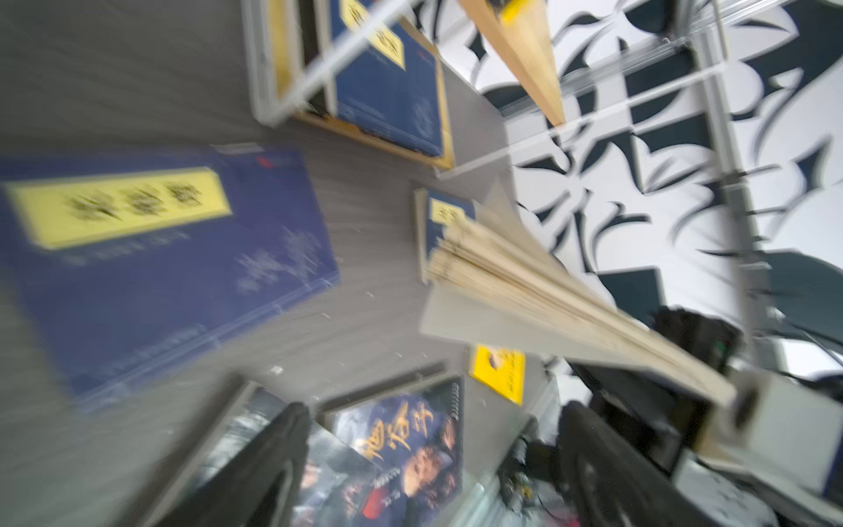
Along the approach axis only, how far from the fingertips to the yellow title label near 112,203?
1: 0.249 meters
2: 0.110 meters
3: 0.374 meters
4: 0.165 meters
2

hmm, the navy book near 387,95... left of my hand or right?
1: right
2: left
2

Advance the TCP 0.1 meters along its approach direction: would it remain short of the navy book near 387,95?
1: No
2: Yes
2

Should the end effector go left or right so it's aligned with the yellow title label near 112,203?
1: left
2: right
1

